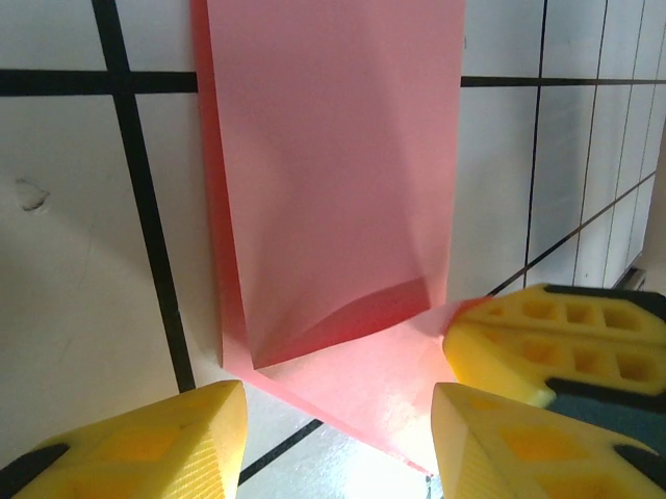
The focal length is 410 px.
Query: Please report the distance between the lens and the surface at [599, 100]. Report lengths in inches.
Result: 11.1
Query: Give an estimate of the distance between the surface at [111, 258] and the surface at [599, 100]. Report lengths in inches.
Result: 12.7
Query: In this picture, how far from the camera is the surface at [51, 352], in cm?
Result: 7.4
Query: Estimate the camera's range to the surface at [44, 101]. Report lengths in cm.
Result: 6.7
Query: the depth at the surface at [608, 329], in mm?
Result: 129
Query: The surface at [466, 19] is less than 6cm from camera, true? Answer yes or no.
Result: no
